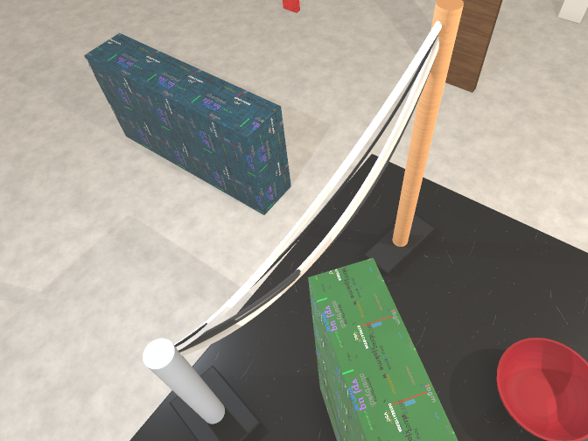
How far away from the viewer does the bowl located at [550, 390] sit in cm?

60.1 centimeters.

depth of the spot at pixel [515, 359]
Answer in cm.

61.4 centimeters.

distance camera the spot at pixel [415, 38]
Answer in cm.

232.0 centimeters.

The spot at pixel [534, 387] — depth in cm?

60.6 centimeters.

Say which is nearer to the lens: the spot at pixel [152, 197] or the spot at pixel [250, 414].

The spot at pixel [250, 414].

